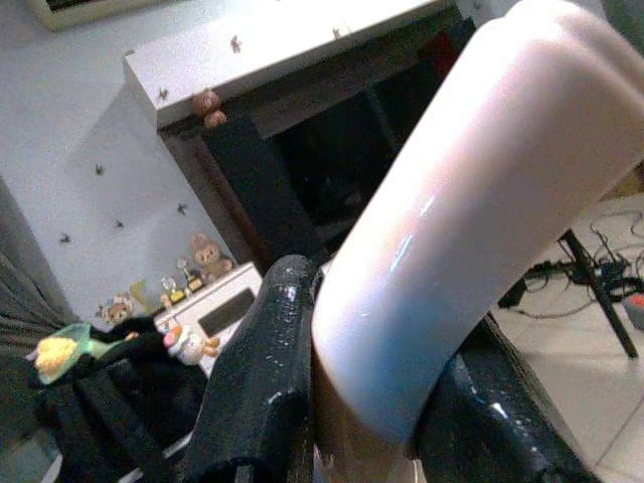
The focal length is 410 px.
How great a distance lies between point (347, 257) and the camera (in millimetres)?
67

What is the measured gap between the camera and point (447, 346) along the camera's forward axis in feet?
0.202

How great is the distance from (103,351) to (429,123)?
84.1 cm

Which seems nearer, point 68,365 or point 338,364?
point 338,364

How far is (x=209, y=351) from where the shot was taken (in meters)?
0.866

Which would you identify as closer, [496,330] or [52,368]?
[496,330]

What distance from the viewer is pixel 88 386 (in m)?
0.697

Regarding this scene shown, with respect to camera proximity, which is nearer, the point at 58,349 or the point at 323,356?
the point at 323,356

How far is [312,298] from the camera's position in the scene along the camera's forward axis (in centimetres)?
7.3

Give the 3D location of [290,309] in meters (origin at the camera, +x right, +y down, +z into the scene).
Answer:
(-0.005, 0.012, 0.067)

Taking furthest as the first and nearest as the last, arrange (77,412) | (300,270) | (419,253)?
(77,412) → (300,270) → (419,253)

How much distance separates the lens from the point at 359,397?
0.063 meters

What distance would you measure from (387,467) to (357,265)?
3.5 centimetres

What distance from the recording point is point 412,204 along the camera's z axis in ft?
0.198

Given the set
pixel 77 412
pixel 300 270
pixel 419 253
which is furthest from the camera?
pixel 77 412

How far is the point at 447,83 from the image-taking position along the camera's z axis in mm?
65

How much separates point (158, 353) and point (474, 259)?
2.841 feet

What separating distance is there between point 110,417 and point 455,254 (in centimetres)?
79.6

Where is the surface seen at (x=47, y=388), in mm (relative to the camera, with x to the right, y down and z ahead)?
(-473, 264, 701)

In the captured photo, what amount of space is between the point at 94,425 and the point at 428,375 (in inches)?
31.80

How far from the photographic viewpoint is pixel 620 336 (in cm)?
116.6

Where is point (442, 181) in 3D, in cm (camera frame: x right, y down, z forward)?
(1.7, -0.8, 5.9)
